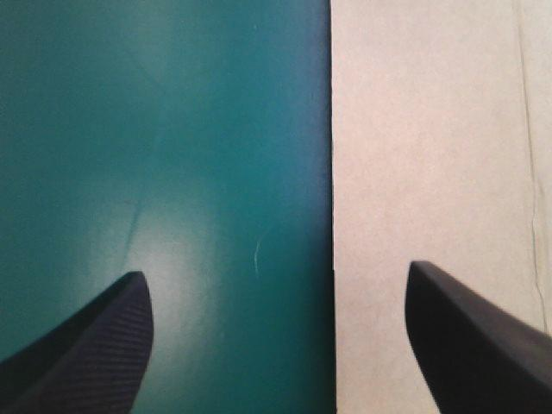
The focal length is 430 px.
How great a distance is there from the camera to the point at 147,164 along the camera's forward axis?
0.238 metres

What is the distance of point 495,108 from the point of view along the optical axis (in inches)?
8.61

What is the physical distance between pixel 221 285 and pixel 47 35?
0.182 m

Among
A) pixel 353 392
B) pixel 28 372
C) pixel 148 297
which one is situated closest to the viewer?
pixel 28 372

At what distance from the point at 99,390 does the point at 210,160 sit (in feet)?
0.511

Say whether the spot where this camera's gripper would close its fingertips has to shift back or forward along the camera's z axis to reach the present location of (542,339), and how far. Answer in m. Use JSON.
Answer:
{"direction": "back", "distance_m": 0.042}

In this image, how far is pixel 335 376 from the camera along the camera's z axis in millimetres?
209

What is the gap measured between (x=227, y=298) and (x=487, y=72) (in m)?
0.178

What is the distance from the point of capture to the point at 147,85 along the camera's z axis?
245 mm

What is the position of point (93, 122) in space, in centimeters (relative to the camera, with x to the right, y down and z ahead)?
(-10.2, -3.6, 24.6)

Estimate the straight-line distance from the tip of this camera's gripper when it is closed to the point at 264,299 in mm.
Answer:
103

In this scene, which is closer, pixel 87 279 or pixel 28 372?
pixel 28 372

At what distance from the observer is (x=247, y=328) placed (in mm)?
219

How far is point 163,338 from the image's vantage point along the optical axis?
8.79 inches

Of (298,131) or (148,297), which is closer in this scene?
(148,297)

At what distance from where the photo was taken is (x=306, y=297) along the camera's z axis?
0.217 m

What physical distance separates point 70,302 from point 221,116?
0.130 metres

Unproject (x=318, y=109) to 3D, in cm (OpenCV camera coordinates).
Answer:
(2.5, -4.1, 23.0)

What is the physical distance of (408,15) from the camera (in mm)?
232

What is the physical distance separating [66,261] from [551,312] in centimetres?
24.6

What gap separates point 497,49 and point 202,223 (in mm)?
179

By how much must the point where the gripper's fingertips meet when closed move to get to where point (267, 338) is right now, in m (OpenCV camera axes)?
(-0.004, 0.046, 0.097)

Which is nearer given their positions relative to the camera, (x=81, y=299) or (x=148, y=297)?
(x=148, y=297)

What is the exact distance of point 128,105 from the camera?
0.803 feet

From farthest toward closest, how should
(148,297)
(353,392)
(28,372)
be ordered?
(353,392) > (148,297) > (28,372)

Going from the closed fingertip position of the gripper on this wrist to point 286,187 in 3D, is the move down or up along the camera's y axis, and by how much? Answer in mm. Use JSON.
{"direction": "up", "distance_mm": 30}

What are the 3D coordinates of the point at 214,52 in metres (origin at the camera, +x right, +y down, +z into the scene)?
(-0.033, -0.076, 0.243)
